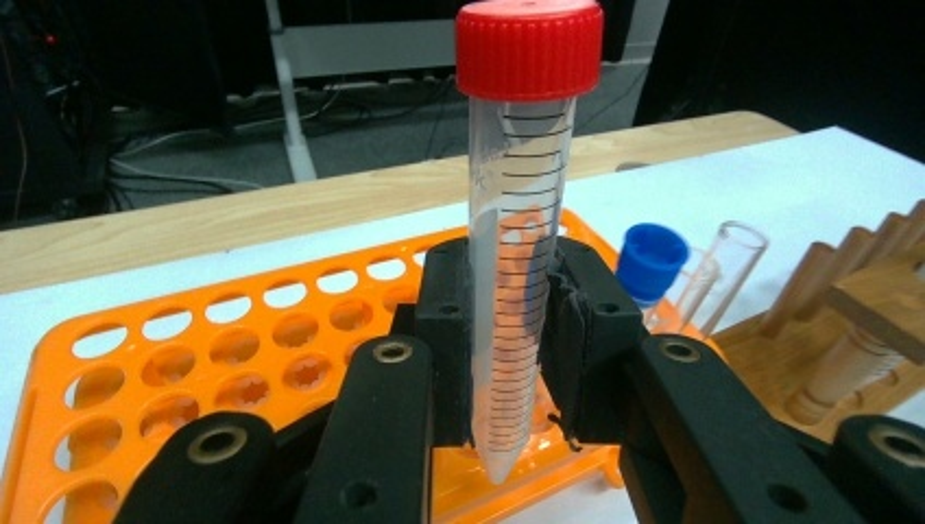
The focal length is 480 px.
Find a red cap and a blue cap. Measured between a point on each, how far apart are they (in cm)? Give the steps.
Red cap: at (529, 40), depth ~ 5.7 cm
Blue cap: at (653, 256), depth ~ 12.0 cm
Gap across the image ~ 4.8 cm
Depth gap = 12.0 - 5.7 = 6.3 cm
Total distance = sqrt(gap across the image**2 + depth gap**2) = sqrt(4.8**2 + 6.3**2) = 7.9 cm
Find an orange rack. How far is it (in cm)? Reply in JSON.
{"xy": [243, 343], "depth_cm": 18.4}
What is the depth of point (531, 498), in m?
0.17
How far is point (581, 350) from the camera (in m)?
0.07
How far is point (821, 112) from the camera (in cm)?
103.5
